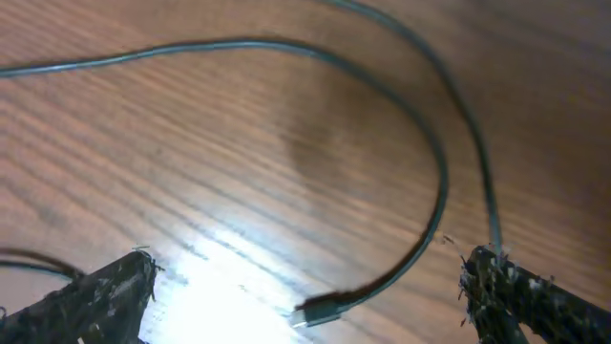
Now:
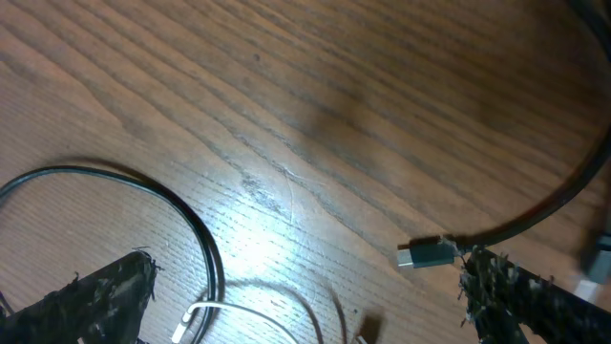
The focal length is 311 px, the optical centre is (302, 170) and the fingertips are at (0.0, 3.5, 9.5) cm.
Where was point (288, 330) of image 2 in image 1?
out of view
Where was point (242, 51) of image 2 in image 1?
[145, 145]
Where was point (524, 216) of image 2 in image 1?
[393, 270]
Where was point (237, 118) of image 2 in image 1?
[144, 203]
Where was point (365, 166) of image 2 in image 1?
[257, 238]
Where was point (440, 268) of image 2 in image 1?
[332, 324]
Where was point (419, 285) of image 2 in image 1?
[318, 341]
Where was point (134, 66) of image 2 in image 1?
[48, 162]
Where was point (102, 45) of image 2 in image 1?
[18, 144]
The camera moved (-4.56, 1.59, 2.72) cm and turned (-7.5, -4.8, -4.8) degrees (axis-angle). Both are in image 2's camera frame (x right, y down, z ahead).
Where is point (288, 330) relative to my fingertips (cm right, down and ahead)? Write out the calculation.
In image 1: out of view, so can't triangulate
Depth: about 18.7 cm
Right of the camera = (x - centre x) * depth / focal length = (288 - 302) * 18.7 / 311 = -0.8 cm
Down from the camera = (y - centre y) * depth / focal length = (330 - 170) * 18.7 / 311 = 9.6 cm
Offset = (right, down, depth) - fingertips = (-0.8, 9.6, 18.7) - (0.0, 3.5, 9.5) = (-0.8, 6.1, 9.2) cm
Between the fingers? no
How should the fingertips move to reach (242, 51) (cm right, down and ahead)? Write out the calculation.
In image 1: (145, 145)
Lens distortion: small
Without the rotation = (145, 145) rotated by (7.5, 4.8, 4.8) degrees = (178, 93)
Parallax in x = 178 - 242 = -64 px
Pixels from centre = 178 - 302 = -124 px
Depth = (focal length * move right - pixels from centre * move ahead) / parallax = (311 * (-4.56) - (-124) * 2.72) / (-64) = (-1418.16 - (-337.28)) / (-64) = -1080.88 / (-64) = 16.9 cm
Right of the camera = (x - centre x) * depth / focal length = (242 - 302) * 16.9 / 311 = -3.3 cm
Down from the camera = (y - centre y) * depth / focal length = (51 - 170) * 16.9 / 311 = -6.5 cm
Offset = (right, down, depth) - fingertips = (-3.3, -6.5, 16.9) - (0.0, 3.5, 9.5) = (-3.3, -10.0, 7.4) cm
Between the fingers? no
